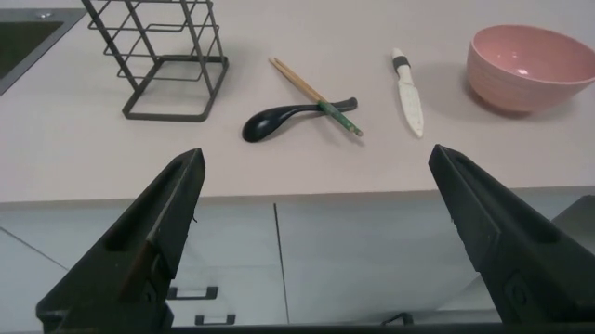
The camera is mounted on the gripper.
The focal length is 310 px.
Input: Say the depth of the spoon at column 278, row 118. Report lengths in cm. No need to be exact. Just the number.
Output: 36
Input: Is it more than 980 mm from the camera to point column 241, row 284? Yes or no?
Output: no
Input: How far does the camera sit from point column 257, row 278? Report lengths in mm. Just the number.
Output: 557
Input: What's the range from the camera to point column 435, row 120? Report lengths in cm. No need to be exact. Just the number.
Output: 39
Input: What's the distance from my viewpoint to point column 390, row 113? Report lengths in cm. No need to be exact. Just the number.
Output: 40
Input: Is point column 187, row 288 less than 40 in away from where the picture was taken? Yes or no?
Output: yes
